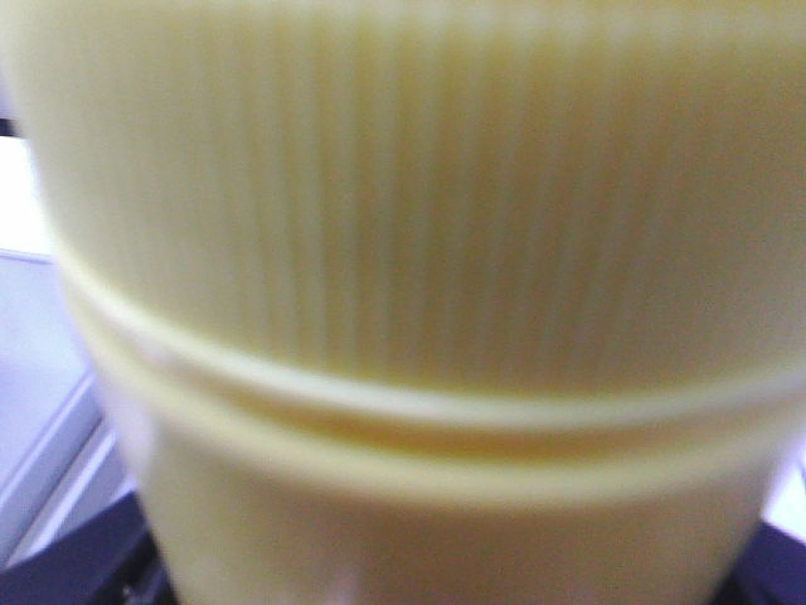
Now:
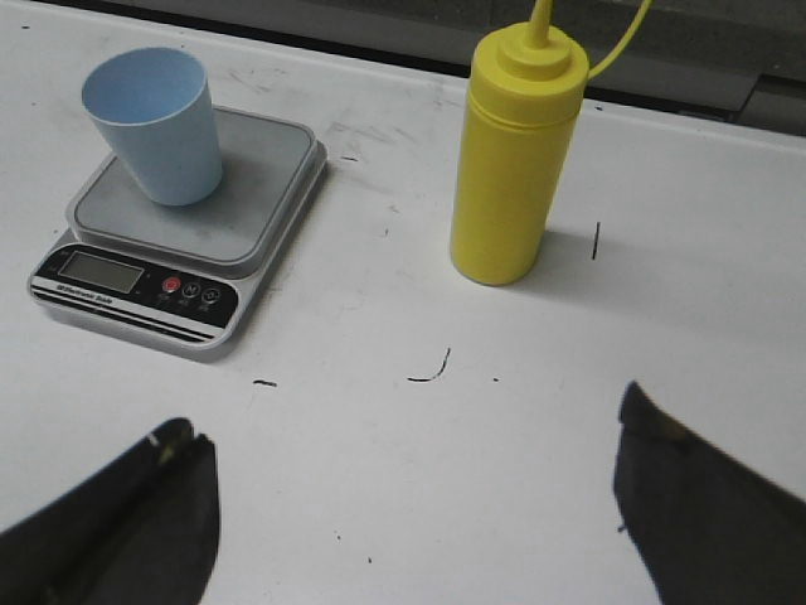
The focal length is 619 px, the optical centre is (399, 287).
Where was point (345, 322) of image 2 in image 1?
out of view
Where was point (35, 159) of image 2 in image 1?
out of view
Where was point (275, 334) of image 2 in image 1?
out of view
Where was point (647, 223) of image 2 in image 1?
out of view
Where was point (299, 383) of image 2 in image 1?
out of view
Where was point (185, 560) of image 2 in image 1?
on the gripper
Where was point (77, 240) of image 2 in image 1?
out of view
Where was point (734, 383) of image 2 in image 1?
out of view
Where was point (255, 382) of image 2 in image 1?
out of view
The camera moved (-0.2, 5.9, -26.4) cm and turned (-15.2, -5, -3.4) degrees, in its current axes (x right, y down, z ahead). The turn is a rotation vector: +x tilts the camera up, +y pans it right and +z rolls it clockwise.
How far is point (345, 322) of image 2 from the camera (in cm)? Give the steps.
Match in image 1: out of view, so can't triangulate
Depth ≈ 42.8 cm
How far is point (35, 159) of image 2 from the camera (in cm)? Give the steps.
Match in image 1: out of view, so can't triangulate
Depth ≈ 51.8 cm
